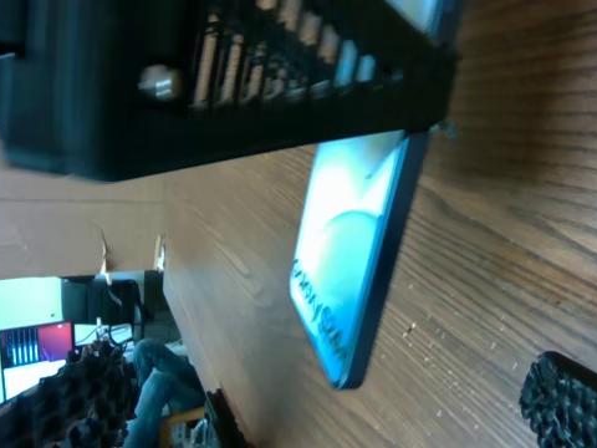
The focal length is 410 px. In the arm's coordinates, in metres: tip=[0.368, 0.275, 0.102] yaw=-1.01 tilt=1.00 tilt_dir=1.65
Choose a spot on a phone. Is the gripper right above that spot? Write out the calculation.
Phone: at (350, 263)
Going straight down, the gripper lands at: (568, 307)
Offset right in the picture ≈ -0.022 m
Offset up in the picture ≈ 0.021 m
Picture right, in the arm's axes = (cos(yaw), sin(yaw)) = (cos(-1.01), sin(-1.01)) = (0.532, -0.847)
Picture up, in the arm's axes = (-sin(yaw), cos(yaw)) = (0.847, 0.532)
Move = offset right × picture right + offset up × picture up = -0.022 × (0.532, -0.847) + 0.021 × (0.847, 0.532) = (0.006, 0.030) m
Goal = tip + move = (0.368, 0.275) + (0.006, 0.030) = (0.374, 0.305) m
Distance to move = √(0.006² + 0.030²) = 0.031 m
Lined up (within 0.02 m)? 0.031 ≥ 0.02, so no
